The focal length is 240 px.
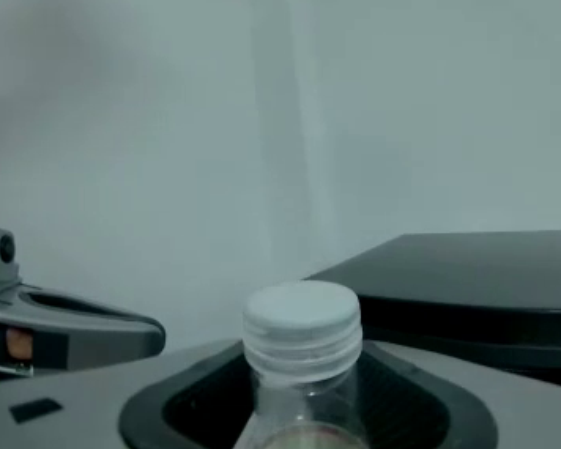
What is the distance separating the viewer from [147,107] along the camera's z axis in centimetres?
42.0

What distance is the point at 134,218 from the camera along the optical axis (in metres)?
0.407

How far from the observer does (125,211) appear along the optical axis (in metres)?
0.396

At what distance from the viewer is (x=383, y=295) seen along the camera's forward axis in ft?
0.423

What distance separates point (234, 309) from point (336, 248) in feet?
0.924

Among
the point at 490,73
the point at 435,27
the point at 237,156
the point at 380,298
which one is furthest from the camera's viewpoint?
the point at 237,156

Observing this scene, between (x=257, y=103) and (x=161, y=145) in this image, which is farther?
(x=257, y=103)

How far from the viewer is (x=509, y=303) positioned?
0.084m

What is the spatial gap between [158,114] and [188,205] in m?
0.195

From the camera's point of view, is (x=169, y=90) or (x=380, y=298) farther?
(x=169, y=90)

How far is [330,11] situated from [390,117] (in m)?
0.351

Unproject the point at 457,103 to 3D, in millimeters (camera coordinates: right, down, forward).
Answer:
(316, -226, 336)

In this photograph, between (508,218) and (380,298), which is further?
(508,218)

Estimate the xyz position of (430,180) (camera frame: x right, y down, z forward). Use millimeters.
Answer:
(280, -85, 390)

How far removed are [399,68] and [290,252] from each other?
0.475 meters

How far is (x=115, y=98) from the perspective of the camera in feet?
1.231

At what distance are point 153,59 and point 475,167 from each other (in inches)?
26.06

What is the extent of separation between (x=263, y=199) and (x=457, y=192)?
441 mm

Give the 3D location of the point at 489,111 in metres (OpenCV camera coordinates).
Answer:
(0.356, -0.203, 0.300)

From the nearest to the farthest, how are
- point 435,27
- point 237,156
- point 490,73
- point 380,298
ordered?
point 380,298
point 490,73
point 435,27
point 237,156

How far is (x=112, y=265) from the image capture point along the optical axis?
37.5 cm

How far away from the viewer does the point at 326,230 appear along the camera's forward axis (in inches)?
21.23

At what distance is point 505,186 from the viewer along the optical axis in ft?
0.977
